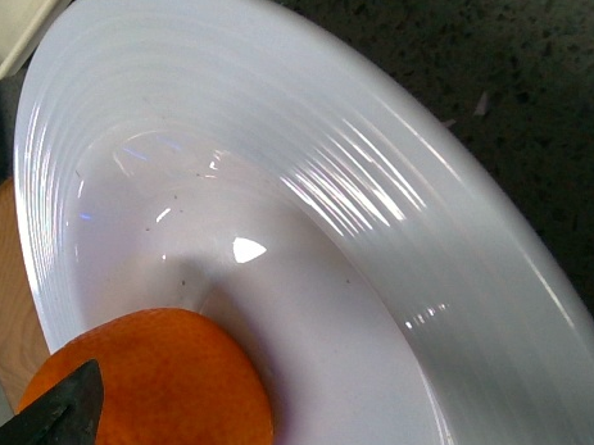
Should a centred tool travel away from or towards the right side of the frame to grab the orange near <186, 427>? away from
Reading the photo right to left like a line of Arabic text, do you come to the orange near <186, 427> before or after the photo's centre? after
